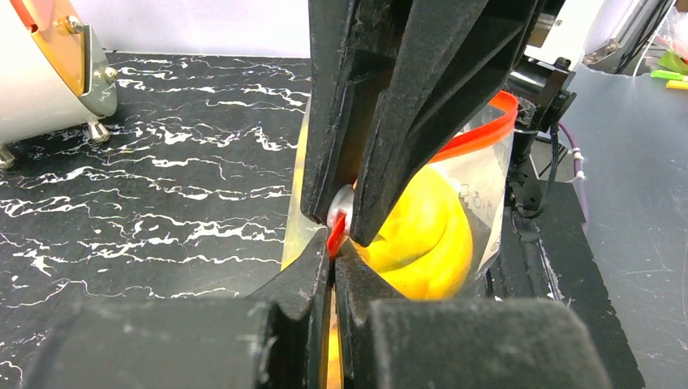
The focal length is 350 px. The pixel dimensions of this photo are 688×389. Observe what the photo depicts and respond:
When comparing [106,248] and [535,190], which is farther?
[535,190]

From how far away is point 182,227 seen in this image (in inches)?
16.65

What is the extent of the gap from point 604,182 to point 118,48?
3.026 feet

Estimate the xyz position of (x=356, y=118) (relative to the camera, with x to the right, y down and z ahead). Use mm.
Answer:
(5, -22, 98)

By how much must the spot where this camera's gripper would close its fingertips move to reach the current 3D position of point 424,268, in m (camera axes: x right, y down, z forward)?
(0.048, 0.019, 0.036)

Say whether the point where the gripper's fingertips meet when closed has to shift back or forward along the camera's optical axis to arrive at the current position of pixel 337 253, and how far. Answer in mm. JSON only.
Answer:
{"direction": "back", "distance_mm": 32}

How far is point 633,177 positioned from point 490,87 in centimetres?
49.2

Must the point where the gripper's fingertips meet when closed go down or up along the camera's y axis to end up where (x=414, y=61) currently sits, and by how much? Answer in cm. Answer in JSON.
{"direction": "up", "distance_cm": 5.0}

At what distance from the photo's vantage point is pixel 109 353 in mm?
31

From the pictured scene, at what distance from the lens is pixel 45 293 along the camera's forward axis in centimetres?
37.1

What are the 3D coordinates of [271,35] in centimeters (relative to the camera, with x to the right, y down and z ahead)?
(-13.0, -32.0, 68.6)

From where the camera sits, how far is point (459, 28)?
0.07 m

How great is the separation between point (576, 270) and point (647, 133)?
12.02 inches

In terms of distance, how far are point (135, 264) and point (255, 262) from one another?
137mm

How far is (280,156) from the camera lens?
1.631 feet

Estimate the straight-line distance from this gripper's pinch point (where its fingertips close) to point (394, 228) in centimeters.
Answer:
5.4

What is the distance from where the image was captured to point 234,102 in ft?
1.90

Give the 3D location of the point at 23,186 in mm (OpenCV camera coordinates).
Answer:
(-425, -15, 468)

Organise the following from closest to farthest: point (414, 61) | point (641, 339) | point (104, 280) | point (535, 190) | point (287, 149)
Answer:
point (414, 61) → point (641, 339) → point (104, 280) → point (535, 190) → point (287, 149)

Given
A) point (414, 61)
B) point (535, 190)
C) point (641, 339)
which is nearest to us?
point (414, 61)

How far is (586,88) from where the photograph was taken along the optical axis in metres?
0.59

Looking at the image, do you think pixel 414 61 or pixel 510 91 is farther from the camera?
pixel 510 91

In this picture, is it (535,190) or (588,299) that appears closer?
(588,299)

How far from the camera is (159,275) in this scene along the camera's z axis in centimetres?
38.2

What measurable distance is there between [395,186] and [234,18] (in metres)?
0.69

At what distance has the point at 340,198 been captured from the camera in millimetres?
108

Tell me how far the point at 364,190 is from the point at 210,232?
360mm
